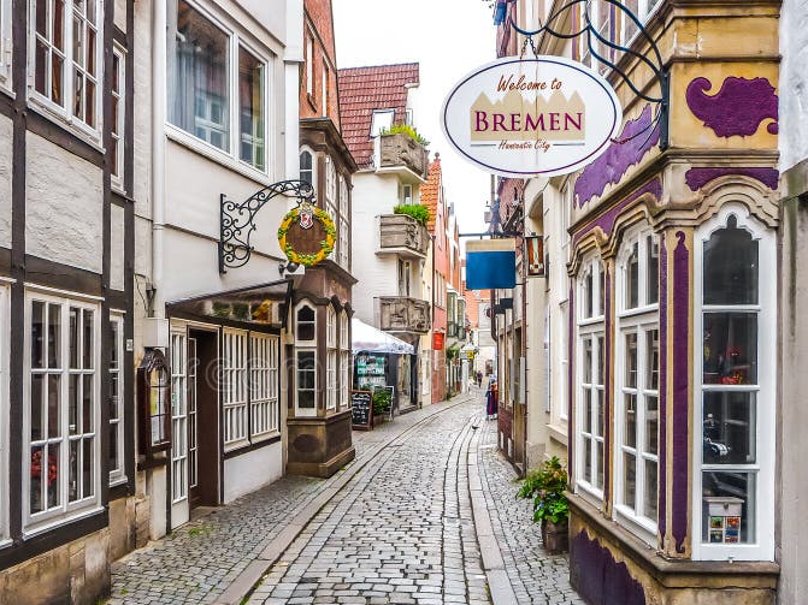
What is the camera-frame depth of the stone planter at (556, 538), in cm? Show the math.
Edges: (550, 519), (550, 554)
Real span across the line of sight ~ 34.7 cm
Apparent span = 554 - 519 = 35 px
Focal length ~ 880 px
Distance from the camera = focal length * real span / apparent span = 880 * 34.7 / 35 = 872.5 cm
